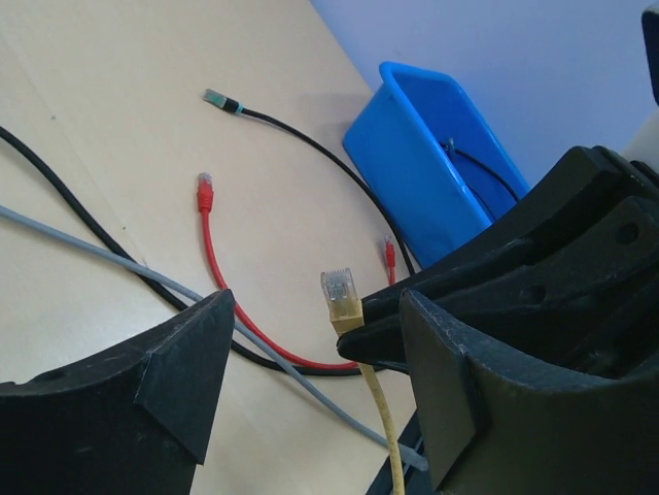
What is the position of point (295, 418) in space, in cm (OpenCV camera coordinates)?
(-3.1, 13.5, 33.1)

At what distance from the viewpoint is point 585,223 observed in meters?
0.145

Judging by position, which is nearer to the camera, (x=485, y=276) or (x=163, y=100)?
(x=485, y=276)

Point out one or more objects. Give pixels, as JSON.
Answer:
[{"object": "loose red cable", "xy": [206, 196]}]

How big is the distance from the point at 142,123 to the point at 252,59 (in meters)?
0.240

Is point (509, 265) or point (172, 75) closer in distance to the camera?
point (509, 265)

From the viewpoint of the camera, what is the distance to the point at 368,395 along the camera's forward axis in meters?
0.396

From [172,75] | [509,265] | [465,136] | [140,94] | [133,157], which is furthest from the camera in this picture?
[465,136]

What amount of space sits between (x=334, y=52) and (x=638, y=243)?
74.0cm

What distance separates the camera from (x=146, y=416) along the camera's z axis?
0.079 m

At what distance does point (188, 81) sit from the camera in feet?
1.437

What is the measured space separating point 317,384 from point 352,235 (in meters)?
0.206

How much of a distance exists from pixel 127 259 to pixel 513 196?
0.638m

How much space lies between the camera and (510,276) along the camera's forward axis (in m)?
0.146

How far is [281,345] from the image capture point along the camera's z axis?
14.02 inches

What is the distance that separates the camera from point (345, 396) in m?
0.376

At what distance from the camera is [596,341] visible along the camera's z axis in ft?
0.454

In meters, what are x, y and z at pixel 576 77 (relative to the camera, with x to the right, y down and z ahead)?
(0.385, -0.277, 0.631)
